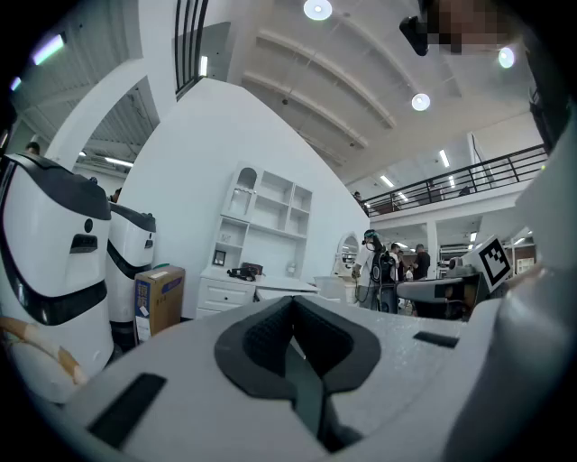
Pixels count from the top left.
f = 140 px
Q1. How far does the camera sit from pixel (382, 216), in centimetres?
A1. 402.3

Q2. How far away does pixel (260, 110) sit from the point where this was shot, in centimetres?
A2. 183.3

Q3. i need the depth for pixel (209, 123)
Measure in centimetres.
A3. 145.2

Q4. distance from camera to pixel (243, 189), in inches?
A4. 52.9

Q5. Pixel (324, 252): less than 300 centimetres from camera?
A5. Yes.

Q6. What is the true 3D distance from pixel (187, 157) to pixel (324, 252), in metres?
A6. 2.266

